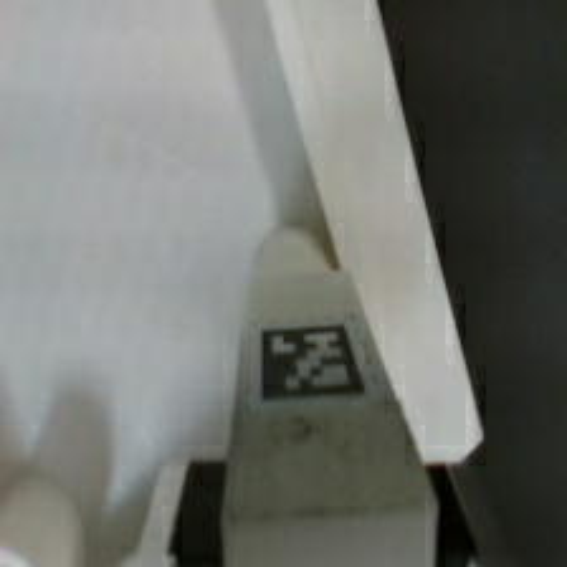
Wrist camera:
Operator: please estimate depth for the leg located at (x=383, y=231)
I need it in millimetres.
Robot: 127
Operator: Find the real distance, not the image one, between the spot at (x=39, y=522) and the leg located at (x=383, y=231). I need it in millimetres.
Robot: 144
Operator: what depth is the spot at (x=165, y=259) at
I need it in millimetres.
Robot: 151
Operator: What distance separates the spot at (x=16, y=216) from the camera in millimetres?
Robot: 147
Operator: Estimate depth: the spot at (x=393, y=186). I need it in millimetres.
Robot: 125
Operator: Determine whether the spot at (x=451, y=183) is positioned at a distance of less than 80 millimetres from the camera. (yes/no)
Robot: no
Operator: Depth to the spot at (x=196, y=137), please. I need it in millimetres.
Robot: 145
